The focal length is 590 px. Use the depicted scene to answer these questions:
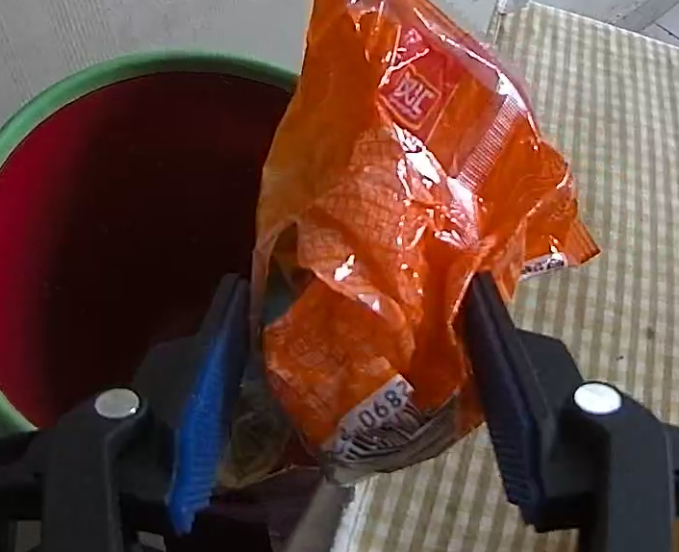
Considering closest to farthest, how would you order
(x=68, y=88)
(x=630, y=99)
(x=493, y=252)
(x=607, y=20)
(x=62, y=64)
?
(x=493, y=252) < (x=68, y=88) < (x=630, y=99) < (x=62, y=64) < (x=607, y=20)

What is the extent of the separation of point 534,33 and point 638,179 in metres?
0.14

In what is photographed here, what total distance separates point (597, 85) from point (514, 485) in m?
0.35

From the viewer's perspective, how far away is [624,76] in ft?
1.18

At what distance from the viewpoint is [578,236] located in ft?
0.51

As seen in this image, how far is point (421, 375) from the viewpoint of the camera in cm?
10.9

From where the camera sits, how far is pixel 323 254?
0.353ft

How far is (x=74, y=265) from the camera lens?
1.255 feet

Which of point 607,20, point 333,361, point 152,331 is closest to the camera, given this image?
point 333,361

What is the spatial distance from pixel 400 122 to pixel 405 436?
0.07 m

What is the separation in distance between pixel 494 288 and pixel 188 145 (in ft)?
0.98

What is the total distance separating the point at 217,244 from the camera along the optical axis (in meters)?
0.44

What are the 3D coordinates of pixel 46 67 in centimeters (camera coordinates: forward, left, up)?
(36.9, 21.3, 13.8)

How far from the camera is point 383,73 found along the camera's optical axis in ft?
0.41

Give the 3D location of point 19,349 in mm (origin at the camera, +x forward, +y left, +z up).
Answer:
(308, 183, -51)

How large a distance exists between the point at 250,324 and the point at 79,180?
286 mm

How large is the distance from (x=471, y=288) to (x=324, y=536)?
0.16m

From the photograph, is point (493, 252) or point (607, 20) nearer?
point (493, 252)

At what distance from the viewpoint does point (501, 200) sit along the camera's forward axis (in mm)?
138

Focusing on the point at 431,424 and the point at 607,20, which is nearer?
the point at 431,424

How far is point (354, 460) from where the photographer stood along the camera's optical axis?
4.21 inches

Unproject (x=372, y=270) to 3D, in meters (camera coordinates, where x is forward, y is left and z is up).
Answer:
(0.108, -0.006, 0.001)

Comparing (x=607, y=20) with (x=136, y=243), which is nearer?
(x=136, y=243)
